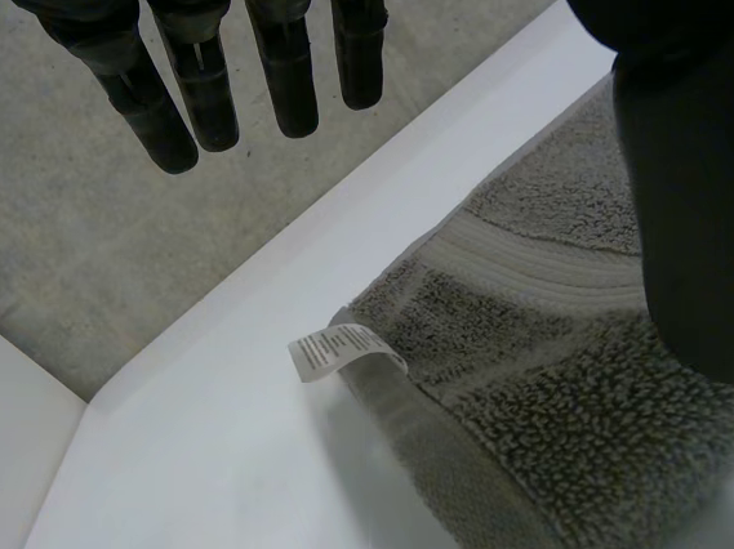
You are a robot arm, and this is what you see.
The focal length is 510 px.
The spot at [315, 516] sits 19 cm from the camera.
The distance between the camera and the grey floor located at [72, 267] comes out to 60 cm.
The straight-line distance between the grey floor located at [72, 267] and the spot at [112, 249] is 5 cm.
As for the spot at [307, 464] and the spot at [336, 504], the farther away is the spot at [307, 464].
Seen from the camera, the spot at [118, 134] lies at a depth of 58 cm.
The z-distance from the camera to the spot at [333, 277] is 39 cm.
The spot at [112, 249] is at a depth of 61 cm.
